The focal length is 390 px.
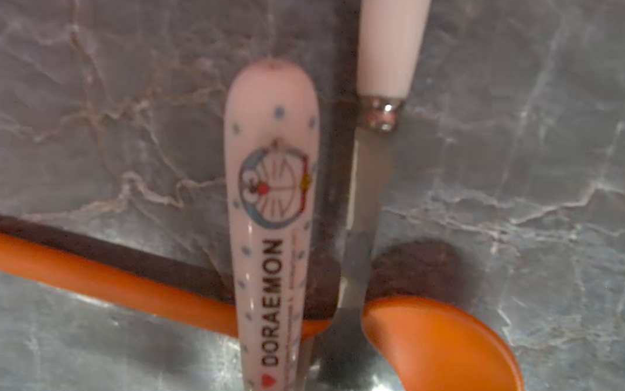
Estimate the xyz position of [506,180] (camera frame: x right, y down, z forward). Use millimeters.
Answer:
(43, -2, 97)

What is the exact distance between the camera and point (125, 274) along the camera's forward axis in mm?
88

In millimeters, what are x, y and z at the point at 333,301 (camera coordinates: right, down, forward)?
(5, 25, 100)

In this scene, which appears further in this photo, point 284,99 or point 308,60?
point 308,60

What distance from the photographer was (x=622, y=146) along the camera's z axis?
0.323ft

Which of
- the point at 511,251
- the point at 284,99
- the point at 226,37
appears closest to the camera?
the point at 284,99

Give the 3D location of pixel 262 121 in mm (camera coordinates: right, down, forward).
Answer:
(-8, -10, 61)

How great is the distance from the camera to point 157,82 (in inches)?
3.20

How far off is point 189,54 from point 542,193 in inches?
3.28

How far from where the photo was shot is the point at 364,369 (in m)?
0.091

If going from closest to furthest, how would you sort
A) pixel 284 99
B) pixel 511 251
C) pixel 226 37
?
pixel 284 99, pixel 226 37, pixel 511 251

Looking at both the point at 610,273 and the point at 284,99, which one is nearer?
the point at 284,99

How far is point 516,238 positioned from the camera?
0.101 m

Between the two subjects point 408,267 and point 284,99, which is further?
point 408,267

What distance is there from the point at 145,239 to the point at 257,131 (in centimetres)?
4.6

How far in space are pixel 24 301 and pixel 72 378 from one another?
0.079ft

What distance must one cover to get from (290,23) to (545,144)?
0.198 ft

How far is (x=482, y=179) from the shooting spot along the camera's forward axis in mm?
96

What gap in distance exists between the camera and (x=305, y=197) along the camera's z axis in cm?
6.7

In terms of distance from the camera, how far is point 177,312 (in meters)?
0.088

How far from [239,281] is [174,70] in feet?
0.139

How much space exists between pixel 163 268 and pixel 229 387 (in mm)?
38

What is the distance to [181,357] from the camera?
99mm
